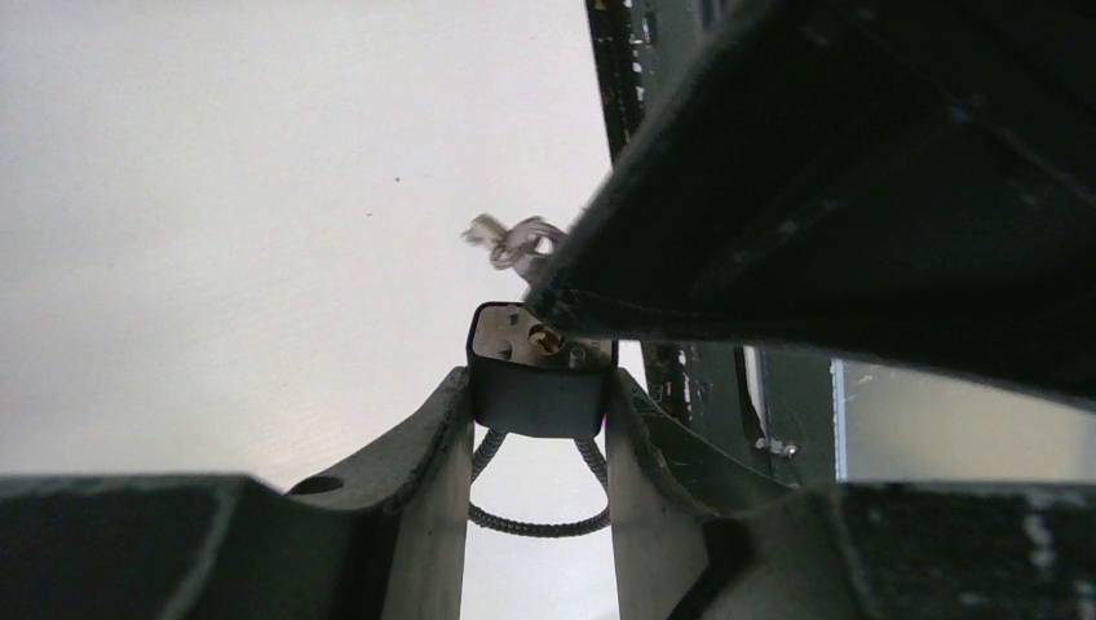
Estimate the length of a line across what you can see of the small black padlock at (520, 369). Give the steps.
Actual span ≈ 3.3 cm
Edges: (467, 356), (608, 392)
Apparent span = √((608 − 467)² + (392 − 356)²) = 146 px
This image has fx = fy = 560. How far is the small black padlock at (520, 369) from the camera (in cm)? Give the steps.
Distance from the camera = focal length × actual span / apparent span = 560 × 3.3 / 146 = 12.7 cm
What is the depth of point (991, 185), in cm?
6.6
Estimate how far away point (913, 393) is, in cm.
44.0
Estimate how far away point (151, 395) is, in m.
0.272
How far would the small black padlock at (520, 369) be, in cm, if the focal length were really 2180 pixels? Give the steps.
Distance from the camera = focal length × actual span / apparent span = 2180 × 3.3 / 146 = 49.3 cm
